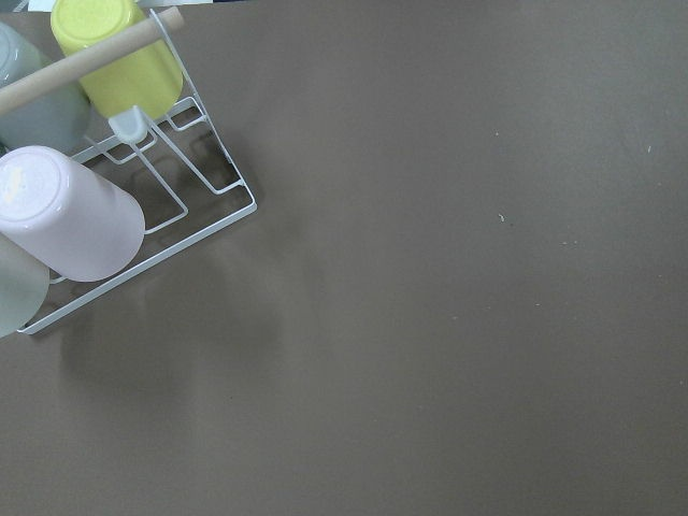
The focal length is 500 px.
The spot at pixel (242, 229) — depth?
It's 455 mm away.
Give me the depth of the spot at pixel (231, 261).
About 446 mm from the camera.
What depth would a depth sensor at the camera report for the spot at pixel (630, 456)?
The depth is 400 mm.
